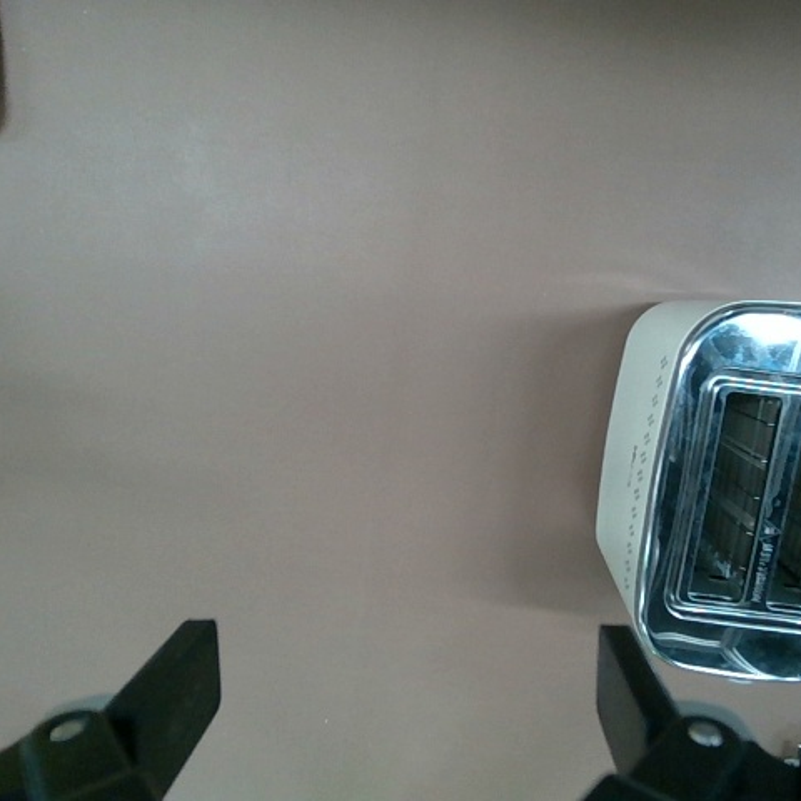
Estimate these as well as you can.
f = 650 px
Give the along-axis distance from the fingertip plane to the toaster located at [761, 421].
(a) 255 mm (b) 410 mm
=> (a)
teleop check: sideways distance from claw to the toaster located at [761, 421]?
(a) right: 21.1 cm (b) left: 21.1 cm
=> (a)
